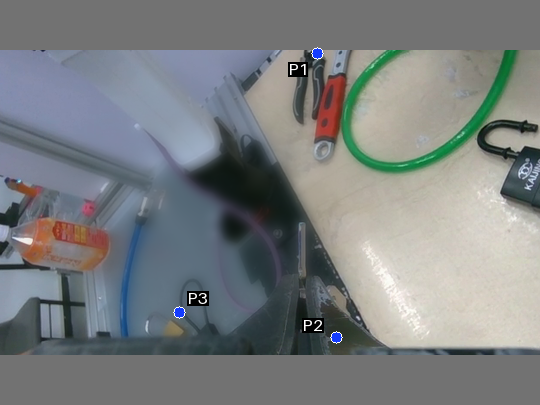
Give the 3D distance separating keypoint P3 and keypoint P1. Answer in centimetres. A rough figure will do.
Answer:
Approx. 49cm.
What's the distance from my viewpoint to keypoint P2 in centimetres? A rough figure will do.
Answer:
Approx. 8cm.
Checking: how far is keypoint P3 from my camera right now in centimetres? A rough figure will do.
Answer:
Approx. 65cm.
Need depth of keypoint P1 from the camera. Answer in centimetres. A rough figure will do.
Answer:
Approx. 60cm.
